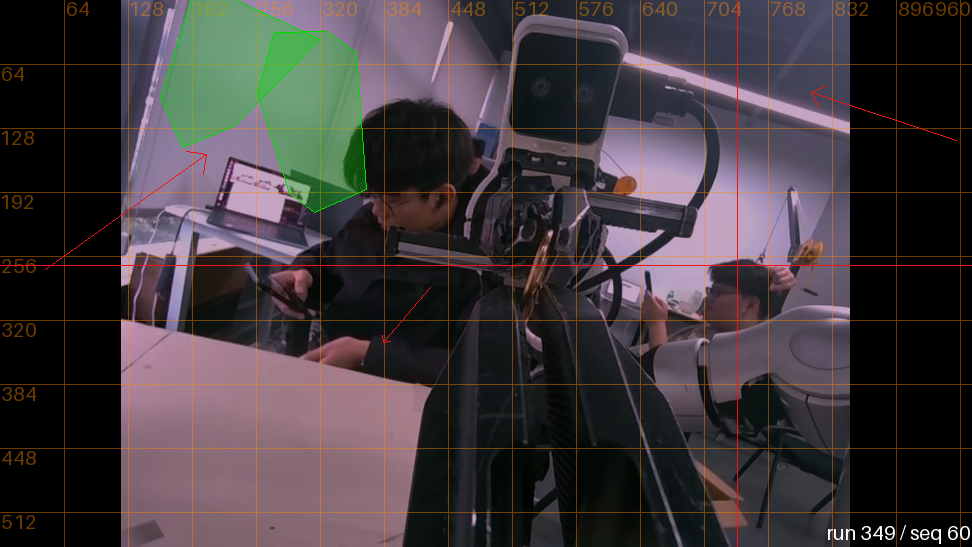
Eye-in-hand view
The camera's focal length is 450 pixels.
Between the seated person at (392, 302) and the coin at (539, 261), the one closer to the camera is the coin.
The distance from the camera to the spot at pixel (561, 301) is 8.5 cm.
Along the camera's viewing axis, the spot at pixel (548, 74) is 17.6 cm out.
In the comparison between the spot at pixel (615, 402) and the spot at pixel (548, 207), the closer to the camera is the spot at pixel (615, 402).
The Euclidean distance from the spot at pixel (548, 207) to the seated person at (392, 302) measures 81.0 cm.
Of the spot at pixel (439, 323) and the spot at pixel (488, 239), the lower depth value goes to the spot at pixel (488, 239).
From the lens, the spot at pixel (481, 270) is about 19.3 cm away.
